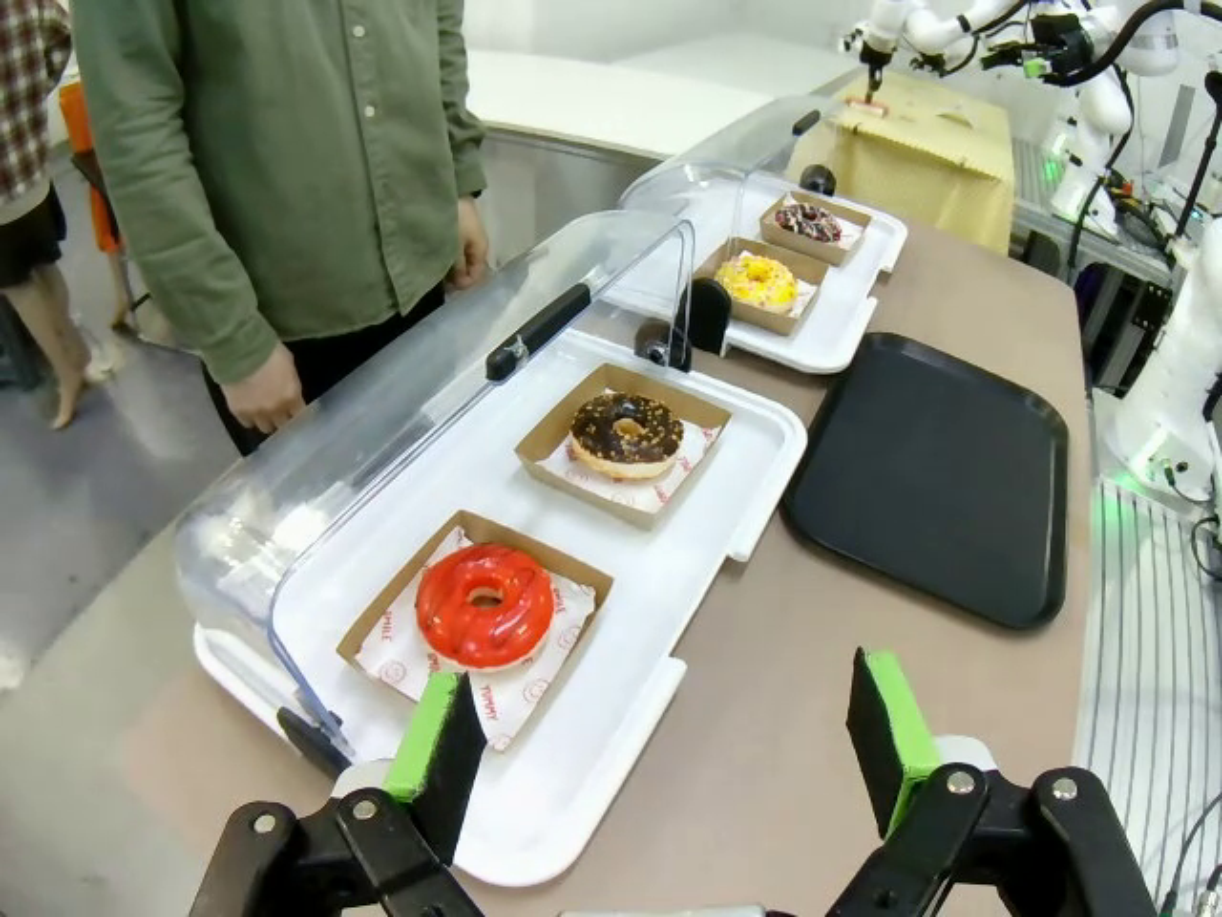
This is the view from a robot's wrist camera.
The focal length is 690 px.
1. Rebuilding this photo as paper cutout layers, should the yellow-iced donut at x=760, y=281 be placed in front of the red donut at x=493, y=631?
no
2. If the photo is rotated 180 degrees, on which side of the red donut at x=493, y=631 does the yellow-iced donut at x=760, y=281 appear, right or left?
left
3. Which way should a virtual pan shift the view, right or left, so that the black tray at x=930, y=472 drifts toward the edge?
left
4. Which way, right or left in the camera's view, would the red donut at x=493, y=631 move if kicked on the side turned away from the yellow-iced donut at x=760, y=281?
right
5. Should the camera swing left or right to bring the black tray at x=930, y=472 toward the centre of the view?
right
